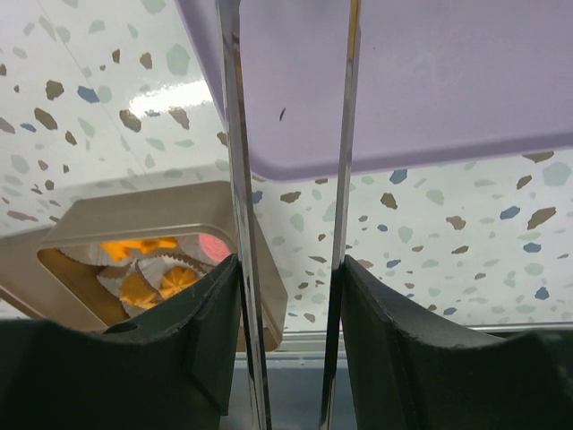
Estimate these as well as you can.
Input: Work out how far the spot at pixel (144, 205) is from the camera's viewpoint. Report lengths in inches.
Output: Estimated at 11.7 in.
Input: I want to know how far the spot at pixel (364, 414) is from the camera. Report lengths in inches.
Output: Maybe 3.7 in.
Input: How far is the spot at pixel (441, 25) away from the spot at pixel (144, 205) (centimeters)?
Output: It comes to 25.2 cm.
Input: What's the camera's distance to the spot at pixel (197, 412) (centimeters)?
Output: Depth: 7.8 cm.
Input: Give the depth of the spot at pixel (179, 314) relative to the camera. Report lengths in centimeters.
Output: 8.3 cm.
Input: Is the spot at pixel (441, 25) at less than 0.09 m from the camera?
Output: no
